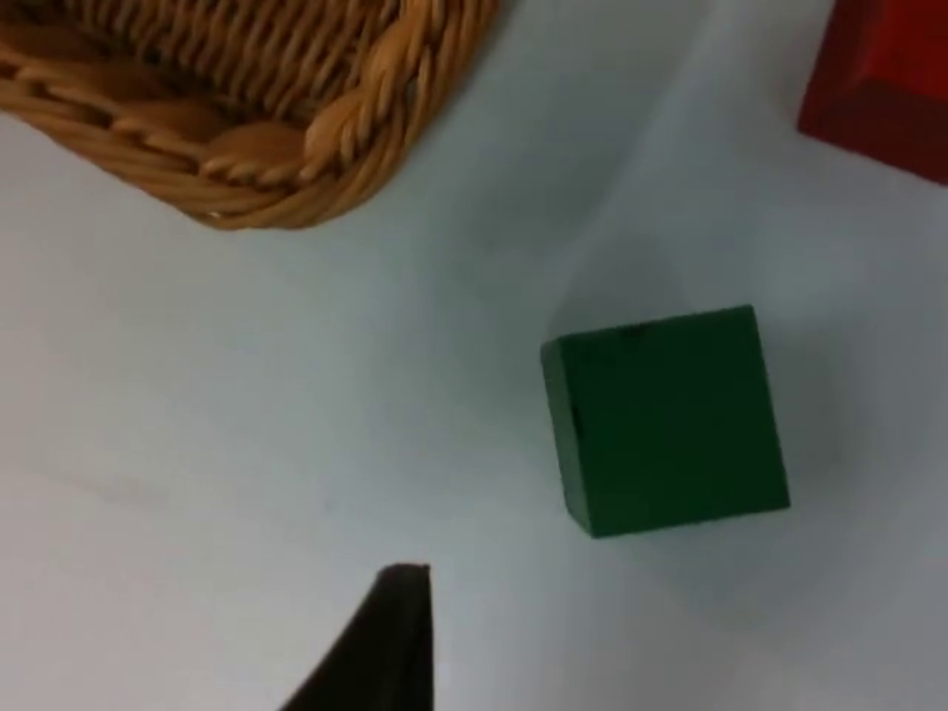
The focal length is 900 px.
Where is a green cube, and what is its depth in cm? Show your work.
Position in the image: (667, 418)
Opposite edges: (647, 322), (681, 525)
Apparent size = sqrt((681 - 647)**2 + (525 - 322)**2) = 206 px
True size ~ 5.0 cm
Distance from the camera = focal length * true size / apparent size = 900 * 5.0 / 206 = 21.8 cm
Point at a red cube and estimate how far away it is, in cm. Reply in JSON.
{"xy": [888, 83], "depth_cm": 22.6}
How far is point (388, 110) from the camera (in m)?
0.20
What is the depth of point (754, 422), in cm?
22.0
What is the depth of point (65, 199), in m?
0.26
